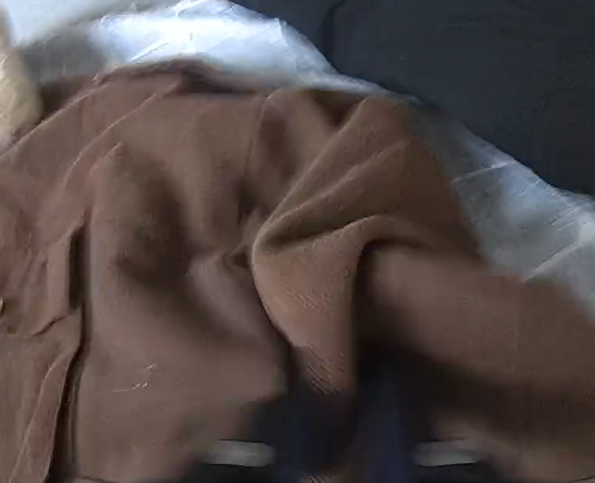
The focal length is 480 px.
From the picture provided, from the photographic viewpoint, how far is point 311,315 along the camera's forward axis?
10.9 centimetres

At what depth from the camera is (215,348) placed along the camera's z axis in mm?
139

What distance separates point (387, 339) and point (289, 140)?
0.09 meters

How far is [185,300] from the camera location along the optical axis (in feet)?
0.50

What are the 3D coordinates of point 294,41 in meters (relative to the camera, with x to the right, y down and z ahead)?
(-0.003, -0.116, 0.266)

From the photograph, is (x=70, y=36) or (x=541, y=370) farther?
(x=70, y=36)

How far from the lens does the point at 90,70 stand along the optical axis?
29.3cm

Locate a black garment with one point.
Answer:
(484,3)

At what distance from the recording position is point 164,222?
0.17 metres

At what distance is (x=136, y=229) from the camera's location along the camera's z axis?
0.17 metres

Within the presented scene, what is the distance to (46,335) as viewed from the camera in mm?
165

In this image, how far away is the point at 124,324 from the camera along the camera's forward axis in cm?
15.1

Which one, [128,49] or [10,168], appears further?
[128,49]

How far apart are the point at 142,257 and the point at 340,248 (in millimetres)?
80

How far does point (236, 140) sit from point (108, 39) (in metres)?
0.20

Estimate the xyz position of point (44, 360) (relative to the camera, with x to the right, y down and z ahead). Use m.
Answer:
(-0.094, 0.044, 0.158)

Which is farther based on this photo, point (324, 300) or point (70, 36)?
point (70, 36)

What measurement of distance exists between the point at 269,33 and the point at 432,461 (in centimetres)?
26.1
